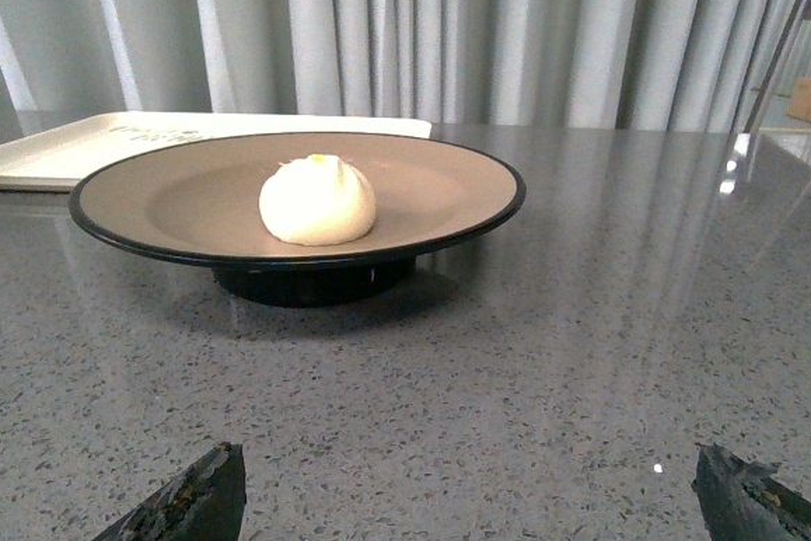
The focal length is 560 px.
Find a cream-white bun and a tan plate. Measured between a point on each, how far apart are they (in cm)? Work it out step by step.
Cream-white bun: pixel (318, 202), depth ≈ 25.7 cm
Tan plate: pixel (178, 203), depth ≈ 29.5 cm
Offset across the image ≈ 8.2 cm
Depth offset = 29.5 − 25.7 = 3.8 cm
Straight-line distance = √(offset across the image² + depth offset²) = √(8.2² + 3.8²) = 9.0 cm
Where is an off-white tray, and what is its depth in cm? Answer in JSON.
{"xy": [51, 160], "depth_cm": 49.3}
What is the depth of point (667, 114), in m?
0.687
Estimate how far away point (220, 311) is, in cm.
26.4
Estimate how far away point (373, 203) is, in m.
0.281
